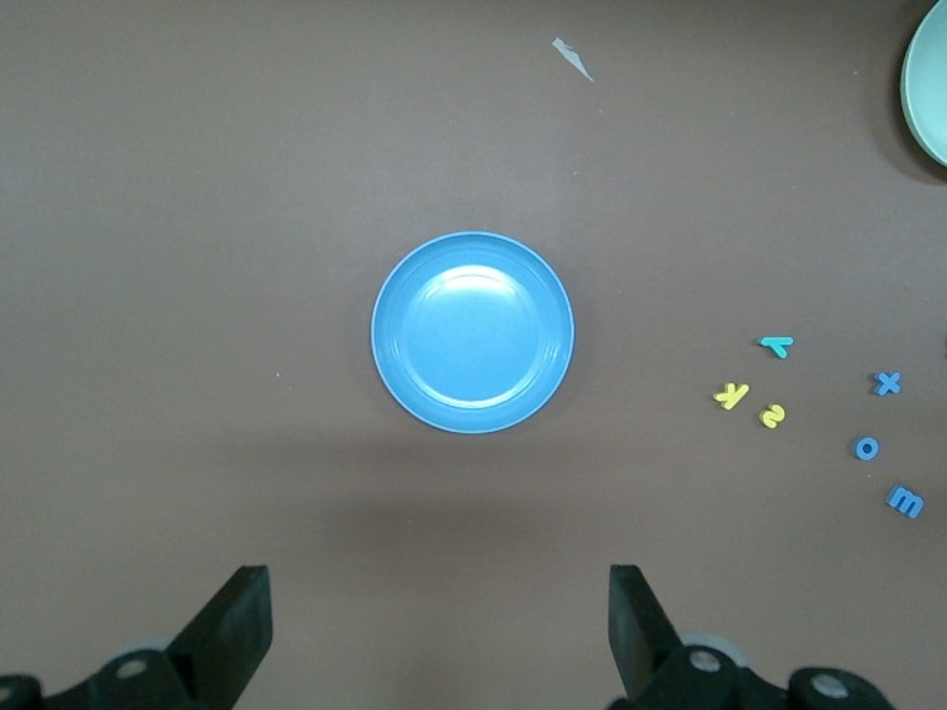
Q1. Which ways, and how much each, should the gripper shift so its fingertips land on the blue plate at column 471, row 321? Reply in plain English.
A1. You'd move 0.3 centimeters to the right, 6.6 centimeters up and 41.9 centimeters forward.

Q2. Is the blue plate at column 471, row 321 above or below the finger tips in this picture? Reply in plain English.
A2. In the picture, the blue plate at column 471, row 321 is above the finger tips.

